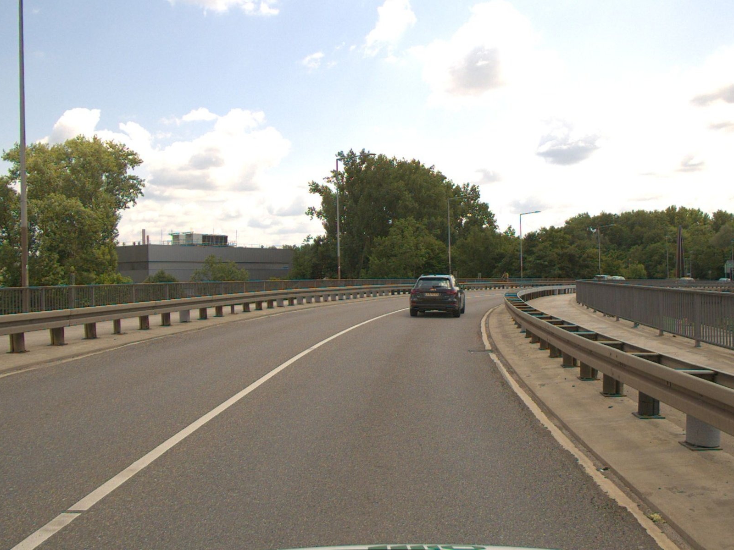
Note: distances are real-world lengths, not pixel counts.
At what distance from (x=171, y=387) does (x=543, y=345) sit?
24.2 feet

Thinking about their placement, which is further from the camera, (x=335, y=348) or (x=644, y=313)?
(x=644, y=313)

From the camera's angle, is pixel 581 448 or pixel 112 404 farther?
pixel 112 404

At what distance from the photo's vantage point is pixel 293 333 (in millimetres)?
18588

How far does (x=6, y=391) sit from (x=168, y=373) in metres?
2.28

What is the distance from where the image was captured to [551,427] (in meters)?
7.38

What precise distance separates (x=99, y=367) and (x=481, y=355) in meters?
6.77

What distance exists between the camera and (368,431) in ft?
23.6

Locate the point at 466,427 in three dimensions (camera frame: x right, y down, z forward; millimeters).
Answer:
(1012, 1472, 7479)

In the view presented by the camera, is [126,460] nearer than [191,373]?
Yes

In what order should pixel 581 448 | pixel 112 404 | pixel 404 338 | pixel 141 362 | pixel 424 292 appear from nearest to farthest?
1. pixel 581 448
2. pixel 112 404
3. pixel 141 362
4. pixel 404 338
5. pixel 424 292

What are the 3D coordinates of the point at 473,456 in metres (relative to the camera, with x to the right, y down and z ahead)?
(0.92, 1.49, 6.35)

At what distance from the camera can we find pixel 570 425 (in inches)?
294

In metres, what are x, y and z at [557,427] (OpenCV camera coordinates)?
(1.90, 1.46, 7.36)

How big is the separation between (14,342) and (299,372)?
16.9 feet

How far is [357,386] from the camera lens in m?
10.1

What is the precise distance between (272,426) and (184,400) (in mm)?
1859

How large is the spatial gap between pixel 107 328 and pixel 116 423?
39.6ft

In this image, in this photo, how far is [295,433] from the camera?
23.5 ft

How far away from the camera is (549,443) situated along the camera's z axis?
6757 millimetres

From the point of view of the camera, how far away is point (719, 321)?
12491 mm

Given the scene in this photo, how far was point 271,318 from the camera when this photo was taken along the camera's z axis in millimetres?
24143

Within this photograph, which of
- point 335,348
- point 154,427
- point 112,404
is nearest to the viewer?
point 154,427
